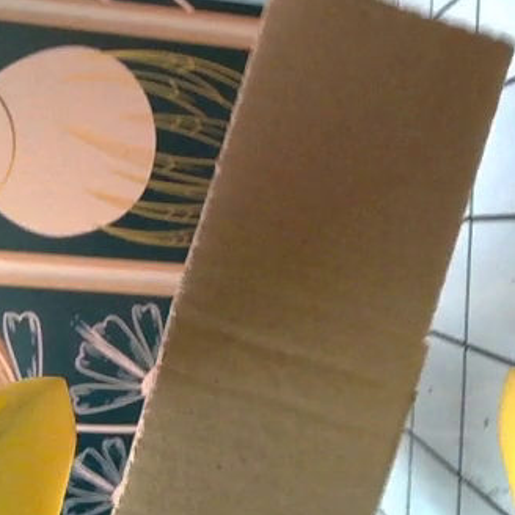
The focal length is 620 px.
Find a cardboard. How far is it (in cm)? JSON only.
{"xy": [278, 405], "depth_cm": 10.2}
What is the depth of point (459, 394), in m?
0.492
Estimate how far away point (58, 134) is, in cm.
83.4
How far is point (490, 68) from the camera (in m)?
0.100
